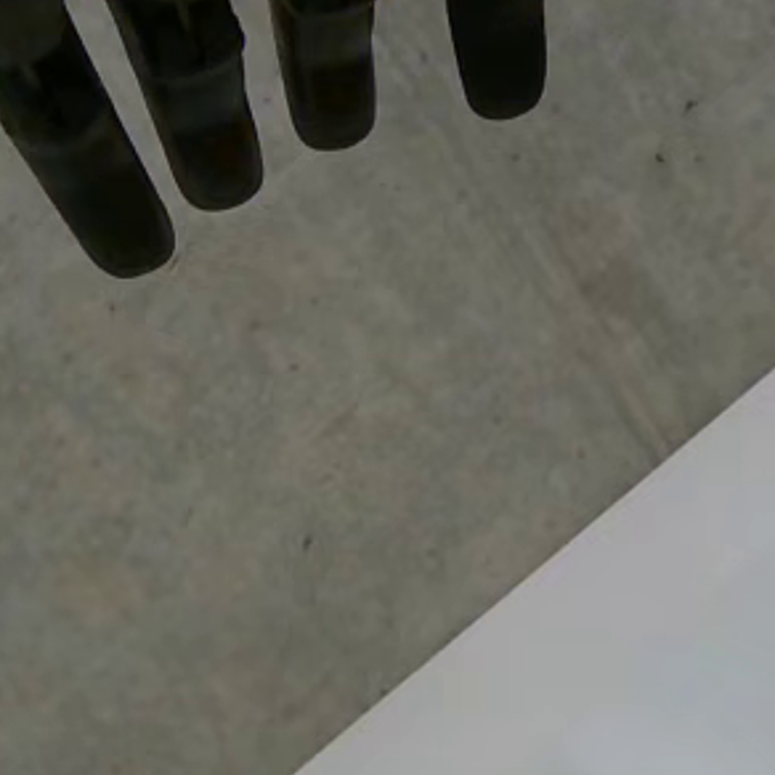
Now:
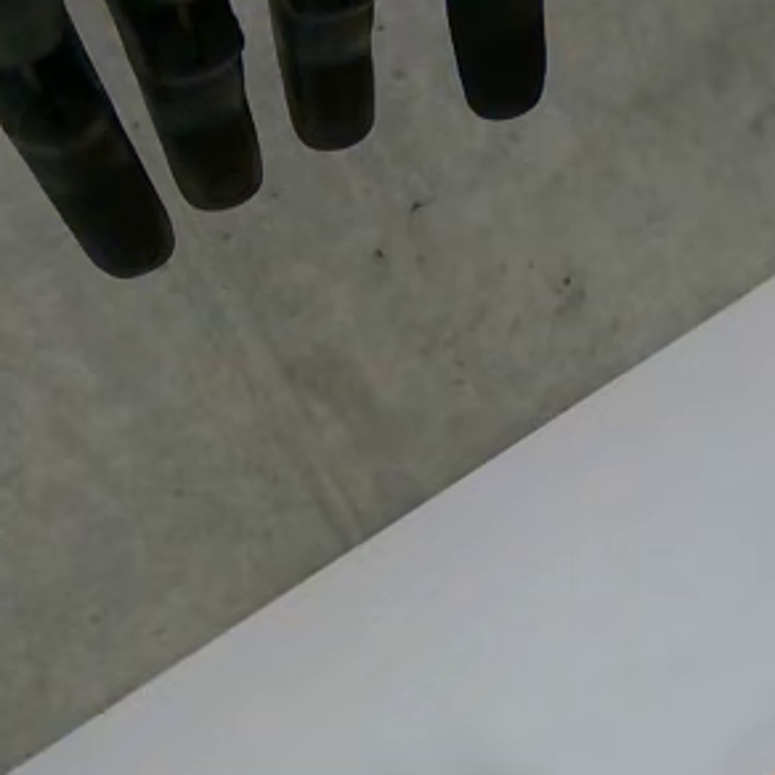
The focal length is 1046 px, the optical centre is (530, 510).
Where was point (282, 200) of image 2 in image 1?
[563, 114]
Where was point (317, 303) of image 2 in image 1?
[605, 216]
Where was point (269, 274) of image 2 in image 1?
[559, 192]
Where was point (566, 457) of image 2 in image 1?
out of view
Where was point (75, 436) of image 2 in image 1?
[398, 373]
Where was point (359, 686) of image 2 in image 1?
[741, 572]
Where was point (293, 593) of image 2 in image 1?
[612, 511]
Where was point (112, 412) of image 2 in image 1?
[429, 346]
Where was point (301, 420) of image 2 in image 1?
[601, 337]
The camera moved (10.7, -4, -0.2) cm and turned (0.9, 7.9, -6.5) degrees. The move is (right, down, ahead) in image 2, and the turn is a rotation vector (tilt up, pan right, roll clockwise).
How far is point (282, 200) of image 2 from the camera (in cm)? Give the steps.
Match in image 1: (563, 114)
Lens distortion: small
Corrected for the turn = (563, 114) rotated by (-0.9, -7.9, 6.5) degrees = (463, 130)
Disparity in x = 463 - 282 = 181 px
Pixels from centre = 463 - 530 = -67 px
Depth = (focal length · move right - pixels from centre · move ahead) / disparity = (1046 · 10.7 - (-67) · (-0.2)) / 181 = (11192.2 - 13.4) / 181 = 11178.8 / 181 = 61.8 cm
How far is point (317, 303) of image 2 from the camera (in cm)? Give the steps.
Match in image 1: (605, 216)
Lens distortion: small
Corrected for the turn = (605, 216) rotated by (-0.9, -7.9, 6.5) degrees = (493, 236)
Disparity in x = 493 - 317 = 176 px
Pixels from centre = 493 - 530 = -37 px
Depth = (focal length · move right - pixels from centre · move ahead) / disparity = (1046 · 10.7 - (-37) · (-0.2)) / 176 = (11192.2 - 7.4) / 176 = 11184.8 / 176 = 63.5 cm
